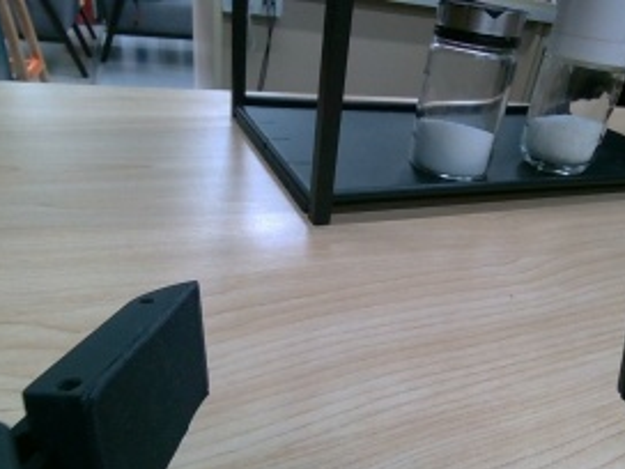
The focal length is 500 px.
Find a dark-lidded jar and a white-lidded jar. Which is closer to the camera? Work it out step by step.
Dark-lidded jar: at (467, 95), depth ≈ 31.3 cm
White-lidded jar: at (584, 86), depth ≈ 34.5 cm
Compare the depths: 31.3 < 34.5
Closer: dark-lidded jar
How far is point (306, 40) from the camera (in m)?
1.522
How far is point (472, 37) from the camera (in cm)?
29.6
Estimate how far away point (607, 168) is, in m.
0.417
